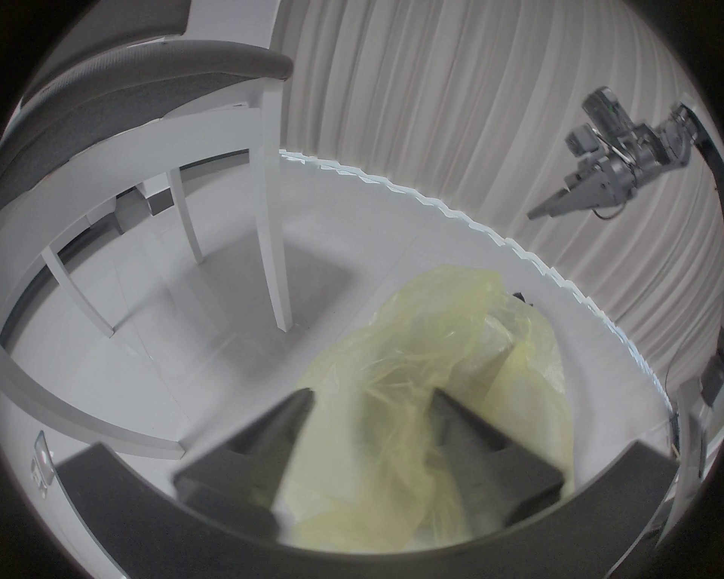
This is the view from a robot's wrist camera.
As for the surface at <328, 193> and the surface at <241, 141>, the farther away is the surface at <328, 193>.
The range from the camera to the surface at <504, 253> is 38.9 inches.
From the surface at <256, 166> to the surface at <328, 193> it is 35.0 inches.
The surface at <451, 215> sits 45.9 inches from the camera.
